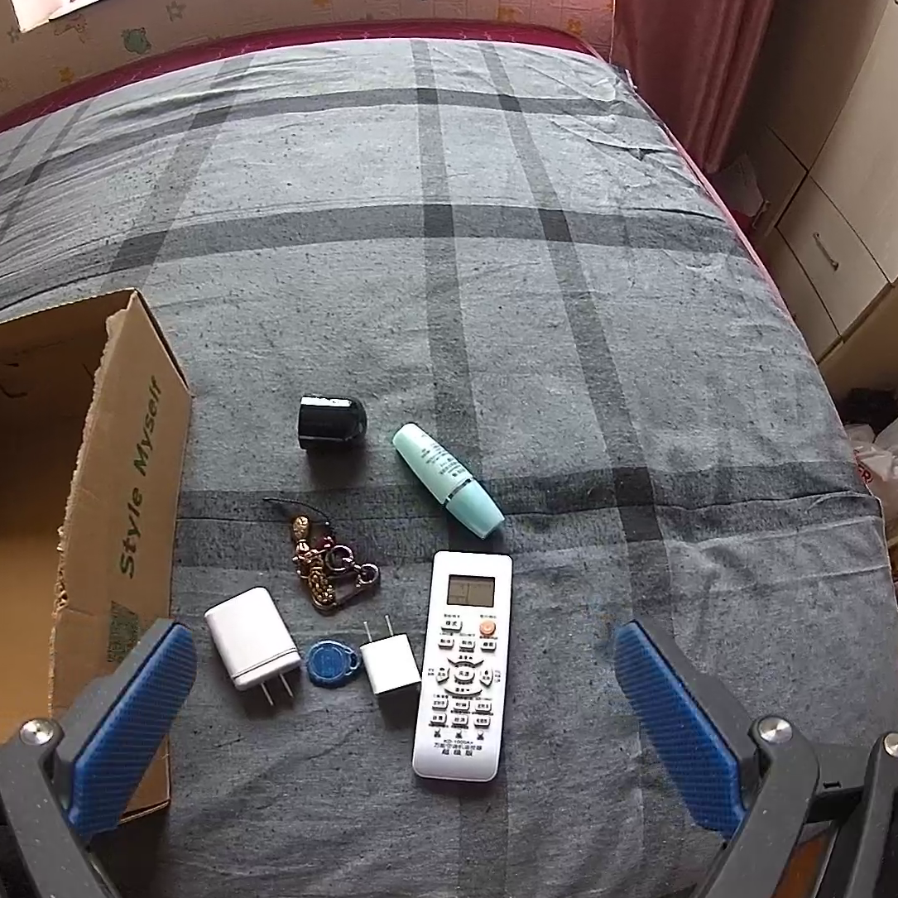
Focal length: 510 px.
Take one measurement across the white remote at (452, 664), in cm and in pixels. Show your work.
Actual span ≈ 4.7 cm
Edges: (422, 662), (506, 670)
Span in pixels = √((506 - 422)² + (670 - 662)²) = 84 px
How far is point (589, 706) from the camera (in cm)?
26.3
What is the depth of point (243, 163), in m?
0.495
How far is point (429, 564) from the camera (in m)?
0.306
